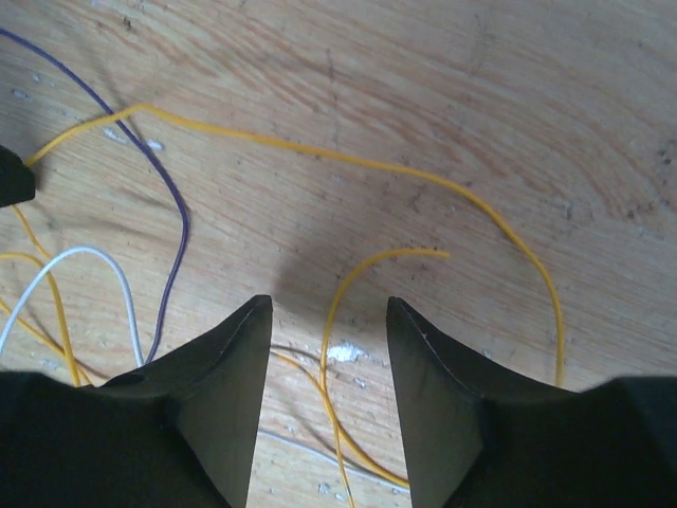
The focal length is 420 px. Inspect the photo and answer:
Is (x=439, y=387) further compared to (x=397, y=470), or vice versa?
(x=397, y=470)

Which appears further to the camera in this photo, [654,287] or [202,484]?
[654,287]

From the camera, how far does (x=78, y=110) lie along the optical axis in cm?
15.3

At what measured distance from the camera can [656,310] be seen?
0.472ft

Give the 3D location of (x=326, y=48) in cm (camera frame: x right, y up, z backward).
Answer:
(-0.5, 7.0, -13.9)

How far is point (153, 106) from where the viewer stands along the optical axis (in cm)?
14.9

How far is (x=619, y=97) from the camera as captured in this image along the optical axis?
5.19 inches

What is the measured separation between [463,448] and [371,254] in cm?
9.4

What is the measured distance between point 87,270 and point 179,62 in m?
0.089

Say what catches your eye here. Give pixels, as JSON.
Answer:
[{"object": "wires", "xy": [319, 151]}]

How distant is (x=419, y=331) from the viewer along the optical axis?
0.348 feet

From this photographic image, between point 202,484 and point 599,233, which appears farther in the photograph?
point 599,233

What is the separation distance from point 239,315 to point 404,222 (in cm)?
6.6

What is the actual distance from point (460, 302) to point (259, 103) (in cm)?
10.1

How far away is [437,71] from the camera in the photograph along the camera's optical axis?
136 mm

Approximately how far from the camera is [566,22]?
0.129 metres

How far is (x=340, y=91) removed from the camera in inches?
5.56

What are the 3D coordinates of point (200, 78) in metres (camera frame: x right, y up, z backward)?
(-0.049, 0.063, -0.145)
